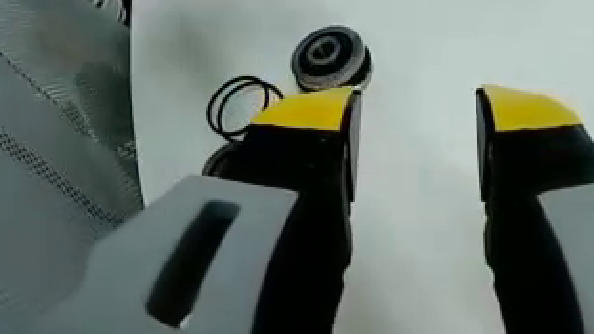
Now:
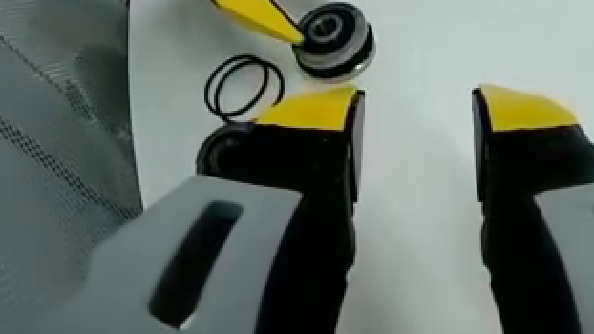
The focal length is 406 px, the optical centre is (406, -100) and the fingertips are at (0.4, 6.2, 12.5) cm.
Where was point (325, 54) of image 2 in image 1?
[324, 75]
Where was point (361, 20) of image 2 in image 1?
[359, 42]
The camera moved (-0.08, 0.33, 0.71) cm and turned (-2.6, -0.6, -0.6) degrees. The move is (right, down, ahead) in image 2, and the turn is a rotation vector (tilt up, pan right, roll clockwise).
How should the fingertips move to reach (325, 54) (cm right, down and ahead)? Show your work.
Same point in image 1: (324, 75)
Lens distortion: too large to triangulate
Estimated depth ~ 18.4 cm
Right of the camera ~ -3.9 cm
Down from the camera ~ 7.4 cm
From the fingertips = (right, down, depth) - fingertips = (-3.9, 7.4, 18.4) - (0.4, 6.2, 12.5) = (-4.3, 1.2, 5.9) cm
Is that point where the fingertips would close? no
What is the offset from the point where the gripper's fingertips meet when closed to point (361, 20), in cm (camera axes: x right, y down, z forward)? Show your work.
Same point in image 1: (359, 42)
Lens distortion: small
Without the rotation = (359, 42) rotated by (2.6, 0.6, 0.6) degrees = (363, 21)
Disparity in x = 363 - 361 = 2 px, too small to triangulate
Estimated depth ~ 19.8 cm
Right of the camera ~ -2.3 cm
Down from the camera ~ 6.0 cm
From the fingertips = (right, down, depth) - fingertips = (-2.3, 6.0, 19.8) - (0.4, 6.2, 12.5) = (-2.7, -0.2, 7.3) cm
Is that point where the fingertips would close? no
